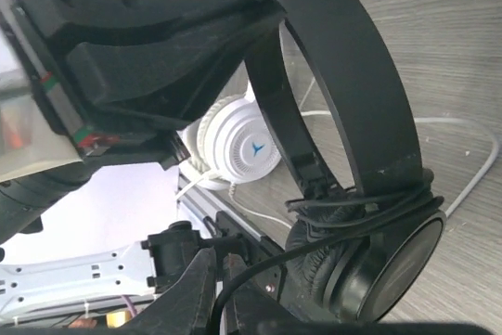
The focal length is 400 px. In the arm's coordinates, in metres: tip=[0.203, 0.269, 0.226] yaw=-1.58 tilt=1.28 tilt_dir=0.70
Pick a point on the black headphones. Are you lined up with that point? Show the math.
Black headphones: at (354, 276)
Going straight down, the gripper lands at: (333, 252)
Gap right in the picture: about 0.008 m
Gap up in the picture: about -0.009 m
Picture right, in the arm's axes = (cos(yaw), sin(yaw)) = (cos(-1.58), sin(-1.58)) = (-0.009, -1.000)
Picture up, in the arm's axes = (-sin(yaw), cos(yaw)) = (1.000, -0.009)
Move = gap right * picture right + gap up * picture up = 0.008 * (-0.009, -1.000) + (-0.009) * (1.000, -0.009) = (-0.009, -0.008) m
Goal = tip + move = (0.203, 0.269) + (-0.009, -0.008) = (0.194, 0.261) m
Length of the move = sqrt((-0.009)^2 + (-0.008)^2) = 0.012 m
Lined up (within 0.02 m)? 0.012 < 0.02, so yes
